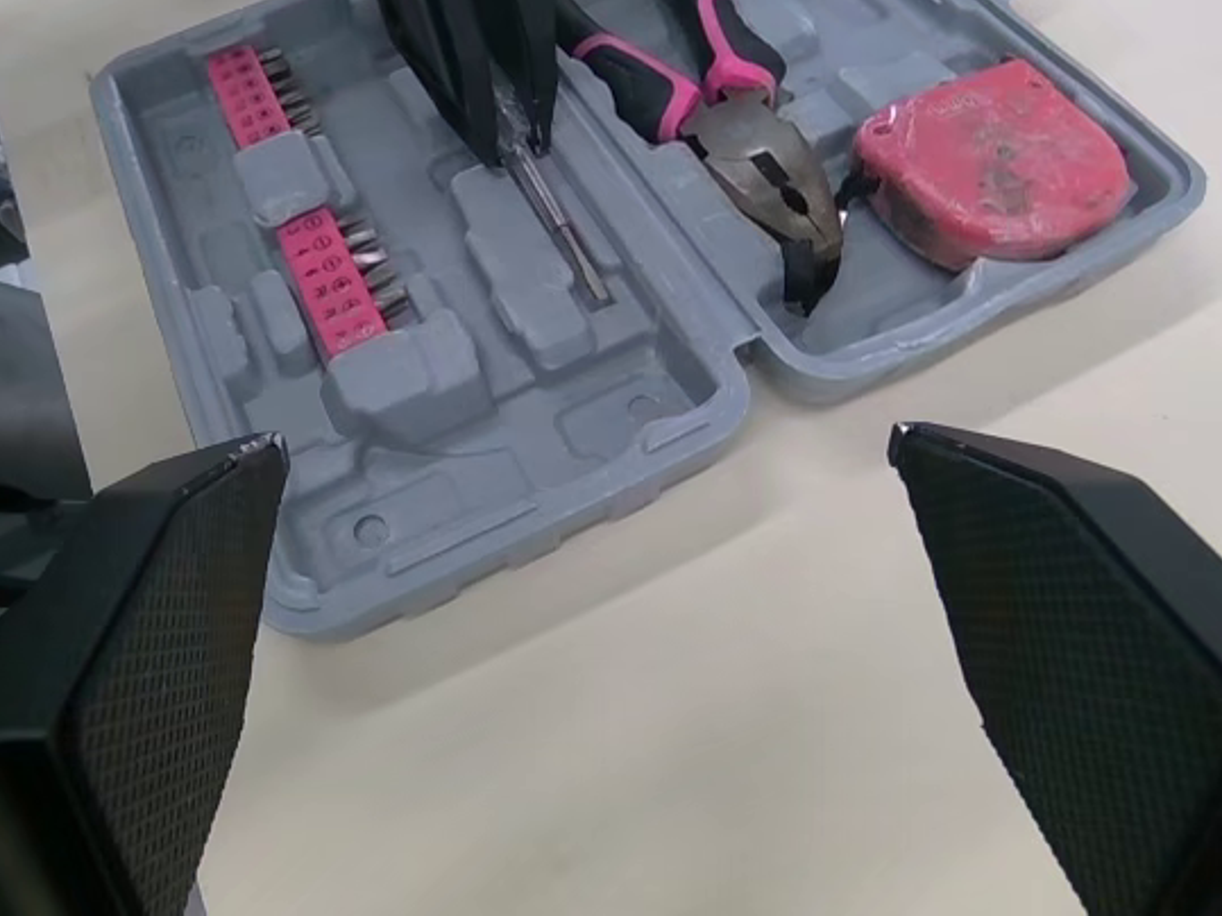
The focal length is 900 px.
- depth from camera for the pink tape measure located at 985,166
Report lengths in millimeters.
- 224mm
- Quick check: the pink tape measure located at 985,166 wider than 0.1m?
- No
